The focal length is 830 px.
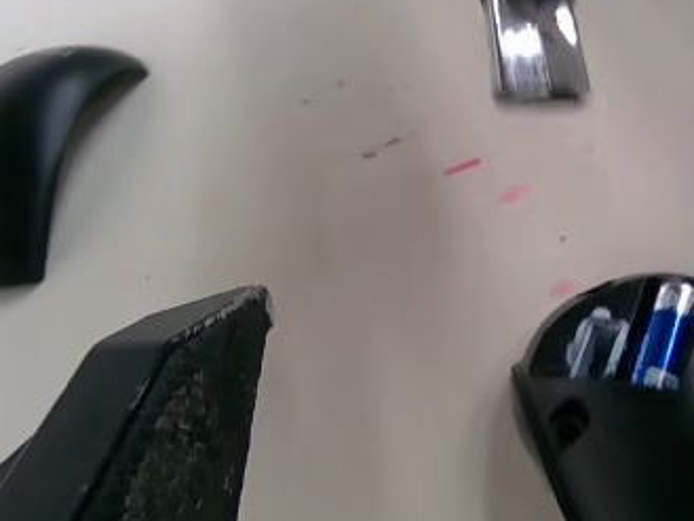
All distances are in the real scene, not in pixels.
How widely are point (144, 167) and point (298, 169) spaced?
6.1 cm

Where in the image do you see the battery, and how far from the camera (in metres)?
(663, 332), 0.163 metres

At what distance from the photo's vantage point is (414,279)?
22.7cm

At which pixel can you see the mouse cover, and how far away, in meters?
[5, 163], 0.291 meters

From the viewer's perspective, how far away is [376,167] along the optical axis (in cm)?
25.8

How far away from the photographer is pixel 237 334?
95 mm

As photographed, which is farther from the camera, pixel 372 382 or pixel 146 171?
pixel 146 171

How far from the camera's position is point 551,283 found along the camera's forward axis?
0.210 metres

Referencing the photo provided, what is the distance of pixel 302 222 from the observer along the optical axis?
255 mm

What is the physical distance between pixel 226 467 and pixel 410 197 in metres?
0.166

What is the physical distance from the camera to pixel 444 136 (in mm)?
256

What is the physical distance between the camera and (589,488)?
151 mm

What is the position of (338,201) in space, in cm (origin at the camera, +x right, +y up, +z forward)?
(-0.2, 1.8, 25.6)

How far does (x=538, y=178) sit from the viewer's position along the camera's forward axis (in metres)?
0.232

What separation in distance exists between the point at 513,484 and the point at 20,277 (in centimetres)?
17.5

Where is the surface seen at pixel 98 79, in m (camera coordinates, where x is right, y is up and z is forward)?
(-0.090, 0.066, 0.318)

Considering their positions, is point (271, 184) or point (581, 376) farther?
point (271, 184)

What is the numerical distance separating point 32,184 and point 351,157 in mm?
106

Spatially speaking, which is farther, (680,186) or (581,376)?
(680,186)
